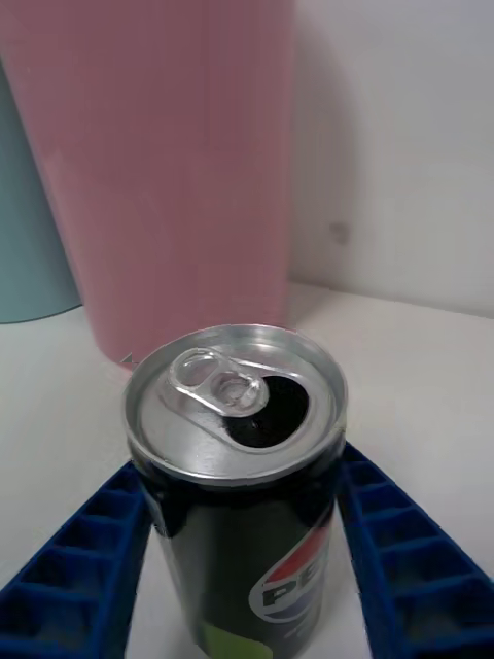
Give the pixel coordinates of the upright can.
=> (240, 483)
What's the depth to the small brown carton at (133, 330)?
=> The camera can't see the small brown carton from here.
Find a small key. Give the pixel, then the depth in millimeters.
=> I don't see any small key in this image.
Give the depth of the surface at (227, 104) relative to the camera.
=> 185 mm.
What's the camera's distance to the surface at (217, 213)?
=> 212 mm.
